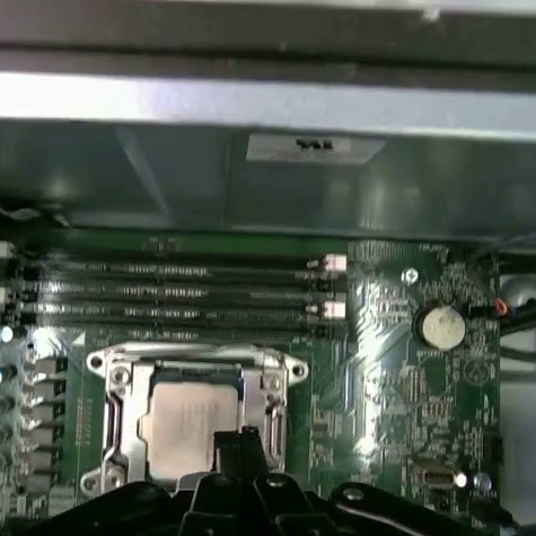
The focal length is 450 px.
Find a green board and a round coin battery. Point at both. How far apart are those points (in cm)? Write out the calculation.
Green board: at (395, 374), depth: about 20.9 cm
Round coin battery: at (440, 325), depth: about 20.5 cm
Gap across the image: about 3.0 cm
Depth gap = 20.9 - 20.5 = 0.4 cm
Straight-line distance = sqrt(gap across the image^2 + depth gap^2) = sqrt(3.0^2 + 0.4^2) = 3.0 cm
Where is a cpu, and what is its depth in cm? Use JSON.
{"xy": [182, 423], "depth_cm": 20.0}
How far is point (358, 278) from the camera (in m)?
0.212
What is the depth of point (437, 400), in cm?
20.9
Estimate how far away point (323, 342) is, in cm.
21.0
